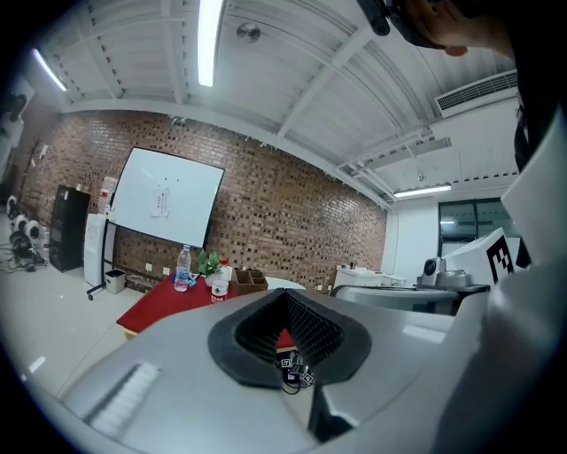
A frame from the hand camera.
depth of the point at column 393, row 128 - 119 cm.
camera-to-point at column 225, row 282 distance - 49 cm.
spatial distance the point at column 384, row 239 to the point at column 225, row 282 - 406 cm.
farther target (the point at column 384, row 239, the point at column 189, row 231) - The point at column 384, row 239.
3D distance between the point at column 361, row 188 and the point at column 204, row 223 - 303 cm.
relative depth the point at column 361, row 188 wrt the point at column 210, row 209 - 135 cm.
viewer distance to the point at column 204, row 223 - 129 cm.
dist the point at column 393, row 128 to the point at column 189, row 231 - 272 cm.
